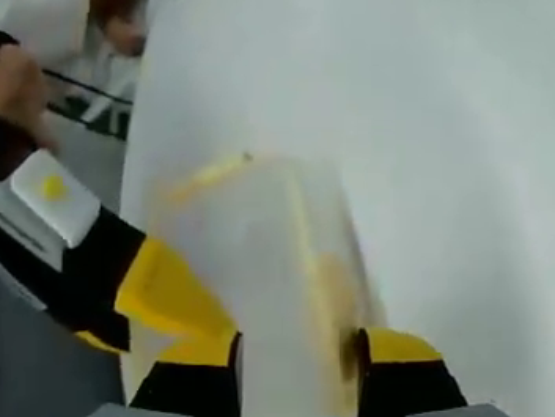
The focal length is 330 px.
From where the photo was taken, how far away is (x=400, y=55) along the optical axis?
0.22 metres

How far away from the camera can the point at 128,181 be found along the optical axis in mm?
334

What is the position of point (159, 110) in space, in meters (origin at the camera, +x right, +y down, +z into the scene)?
(-0.134, -0.107, 0.346)

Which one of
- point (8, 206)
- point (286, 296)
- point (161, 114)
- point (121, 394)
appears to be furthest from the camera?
point (161, 114)

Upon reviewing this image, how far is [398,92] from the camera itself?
8.19 inches

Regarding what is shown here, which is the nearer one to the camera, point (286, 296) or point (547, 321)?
point (547, 321)

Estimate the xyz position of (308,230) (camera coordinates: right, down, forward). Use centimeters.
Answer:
(2.0, 1.4, 21.3)

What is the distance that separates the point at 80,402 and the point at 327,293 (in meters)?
0.27

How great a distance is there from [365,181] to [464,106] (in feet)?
0.27

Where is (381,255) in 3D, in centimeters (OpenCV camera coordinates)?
(5.9, 2.8, 18.5)

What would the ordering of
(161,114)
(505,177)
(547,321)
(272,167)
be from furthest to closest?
(161,114)
(272,167)
(505,177)
(547,321)

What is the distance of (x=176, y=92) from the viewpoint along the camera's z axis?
1.118 ft

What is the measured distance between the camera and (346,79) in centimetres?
23.3

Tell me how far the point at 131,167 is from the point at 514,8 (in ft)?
1.30

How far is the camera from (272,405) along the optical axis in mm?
187

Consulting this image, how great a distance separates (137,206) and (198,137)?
94 millimetres

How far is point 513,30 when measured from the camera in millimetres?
172

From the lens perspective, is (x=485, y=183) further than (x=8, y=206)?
Yes

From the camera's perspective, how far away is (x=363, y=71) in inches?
8.96

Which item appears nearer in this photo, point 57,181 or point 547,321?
point 57,181

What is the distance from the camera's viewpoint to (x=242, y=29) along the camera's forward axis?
1.051 ft

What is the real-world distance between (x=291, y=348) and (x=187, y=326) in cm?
10.8

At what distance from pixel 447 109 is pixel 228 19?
279mm
